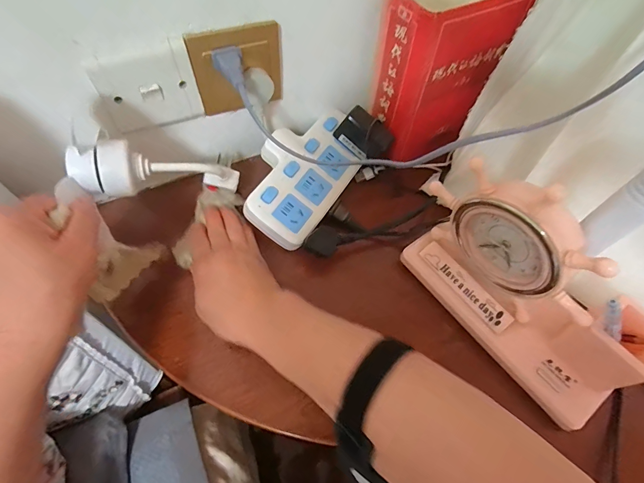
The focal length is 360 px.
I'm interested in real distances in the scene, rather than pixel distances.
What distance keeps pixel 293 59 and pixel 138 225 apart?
269mm

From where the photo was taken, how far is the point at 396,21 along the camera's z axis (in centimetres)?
34.0

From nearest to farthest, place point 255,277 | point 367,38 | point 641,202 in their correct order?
1. point 641,202
2. point 255,277
3. point 367,38

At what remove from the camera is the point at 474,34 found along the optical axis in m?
0.346

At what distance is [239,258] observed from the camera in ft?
1.155

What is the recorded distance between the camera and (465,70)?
384mm

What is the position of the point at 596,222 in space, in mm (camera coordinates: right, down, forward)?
(205, -14, 272)

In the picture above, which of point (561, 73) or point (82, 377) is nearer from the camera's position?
point (561, 73)

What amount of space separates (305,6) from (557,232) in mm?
324

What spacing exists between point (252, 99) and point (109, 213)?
21.4 centimetres

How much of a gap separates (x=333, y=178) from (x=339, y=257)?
9.1 centimetres

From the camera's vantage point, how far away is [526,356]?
340 millimetres

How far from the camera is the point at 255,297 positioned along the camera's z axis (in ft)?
1.082

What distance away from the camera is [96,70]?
310 millimetres

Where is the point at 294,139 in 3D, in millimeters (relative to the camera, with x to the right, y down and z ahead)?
(-31, -117, 417)

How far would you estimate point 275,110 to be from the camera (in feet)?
1.444

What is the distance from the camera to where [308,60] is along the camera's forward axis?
0.423 meters

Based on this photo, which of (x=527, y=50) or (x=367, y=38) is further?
(x=367, y=38)

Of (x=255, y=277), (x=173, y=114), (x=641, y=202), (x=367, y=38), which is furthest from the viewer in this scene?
(x=367, y=38)

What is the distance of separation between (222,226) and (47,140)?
0.596 ft

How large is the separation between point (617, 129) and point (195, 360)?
1.460 feet

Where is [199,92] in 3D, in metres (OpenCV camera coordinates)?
(-0.125, -0.151, 0.369)
